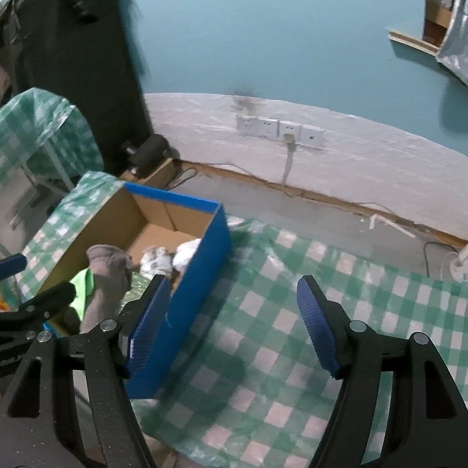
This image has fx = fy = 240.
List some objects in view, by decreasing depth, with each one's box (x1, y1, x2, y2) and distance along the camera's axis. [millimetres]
black cylindrical object: [126, 134, 169, 178], 998 mm
white wall socket: [236, 115, 279, 139], 847 mm
white wall socket: [278, 121, 302, 143], 802 mm
white wall socket: [297, 125, 325, 148], 779 mm
green checkered tablecloth: [16, 172, 124, 301], 573 mm
blue cardboard box: [40, 183, 231, 399], 479 mm
white cloth: [172, 239, 201, 274], 379 mm
white cloth: [140, 246, 173, 280], 375 mm
gray cloth: [80, 245, 134, 333], 343 mm

